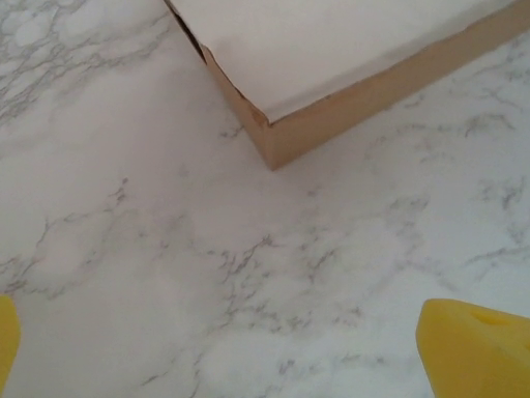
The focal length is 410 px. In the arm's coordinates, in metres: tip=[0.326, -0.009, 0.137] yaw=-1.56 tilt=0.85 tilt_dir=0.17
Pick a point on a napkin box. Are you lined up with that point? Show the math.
Napkin box: pixel (350, 108)
Going straight down, the gripper lands at: (262, 327)
Error right in the image ≈ 0.051 m
Error up in the image ≈ 0.101 m
Image right, in the arm's axes = (cos(yaw), sin(yaw)) = (cos(-1.56), sin(-1.56)) = (0.011, -1.000)
Image up, in the arm's axes = (-sin(yaw), cos(yaw)) = (1.000, 0.011)
Move = error right × image right + error up × image up = 0.051 × (0.011, -1.000) + 0.101 × (1.000, 0.011) = (0.102, -0.050) m
Goal = tip + move = (0.326, -0.009) + (0.102, -0.050) = (0.428, -0.059) m
Distance to move = √(0.102² + (-0.050)²) = 0.114 m
Lined up (within 0.02 m)? 0.114 ≥ 0.02, so no
